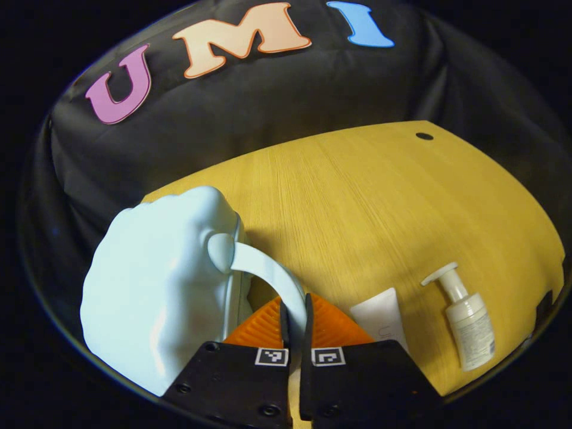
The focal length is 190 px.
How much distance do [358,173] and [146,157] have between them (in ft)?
2.106

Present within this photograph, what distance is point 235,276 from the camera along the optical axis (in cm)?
15.4

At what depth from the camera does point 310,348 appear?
7.0 centimetres

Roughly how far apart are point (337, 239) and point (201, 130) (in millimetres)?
500

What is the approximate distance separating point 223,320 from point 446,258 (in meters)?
0.271

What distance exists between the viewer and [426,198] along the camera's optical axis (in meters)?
0.258

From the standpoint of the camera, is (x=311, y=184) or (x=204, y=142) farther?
(x=204, y=142)

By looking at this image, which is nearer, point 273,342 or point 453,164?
point 273,342

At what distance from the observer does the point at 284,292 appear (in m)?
0.128

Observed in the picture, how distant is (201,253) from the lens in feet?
0.438

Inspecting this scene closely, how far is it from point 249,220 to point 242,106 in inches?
14.40

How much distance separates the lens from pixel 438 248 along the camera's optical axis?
0.635ft

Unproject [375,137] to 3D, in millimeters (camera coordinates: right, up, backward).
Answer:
(239, 240, -439)

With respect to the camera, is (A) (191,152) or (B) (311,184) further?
(A) (191,152)

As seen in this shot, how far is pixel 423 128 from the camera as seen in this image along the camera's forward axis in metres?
0.434

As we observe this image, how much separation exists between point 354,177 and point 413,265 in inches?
8.44

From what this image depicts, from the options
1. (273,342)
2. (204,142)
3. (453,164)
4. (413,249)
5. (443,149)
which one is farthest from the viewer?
(204,142)

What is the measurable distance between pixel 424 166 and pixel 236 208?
0.404 metres

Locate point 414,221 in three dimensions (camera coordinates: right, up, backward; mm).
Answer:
(190, -11, -236)

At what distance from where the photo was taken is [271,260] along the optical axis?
0.146m

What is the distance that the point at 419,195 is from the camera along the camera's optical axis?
10.48 inches

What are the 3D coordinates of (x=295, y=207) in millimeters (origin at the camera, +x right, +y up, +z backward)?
(17, 15, -325)

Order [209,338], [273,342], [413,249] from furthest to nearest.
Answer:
[413,249]
[209,338]
[273,342]
